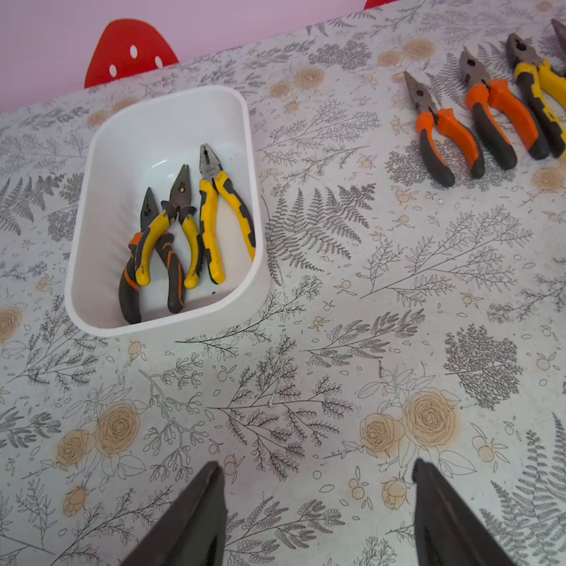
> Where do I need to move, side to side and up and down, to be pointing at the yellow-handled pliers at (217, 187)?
Just 0.114 m to the left and 0.032 m up.
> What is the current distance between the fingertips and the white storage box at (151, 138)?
0.365 m in a straight line.
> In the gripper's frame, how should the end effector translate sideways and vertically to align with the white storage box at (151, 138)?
The sideways and vertical offset from the gripper's axis to the white storage box at (151, 138) is 0.186 m to the left and 0.074 m up.
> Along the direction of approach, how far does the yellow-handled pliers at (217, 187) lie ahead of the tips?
About 0.276 m along the axis.
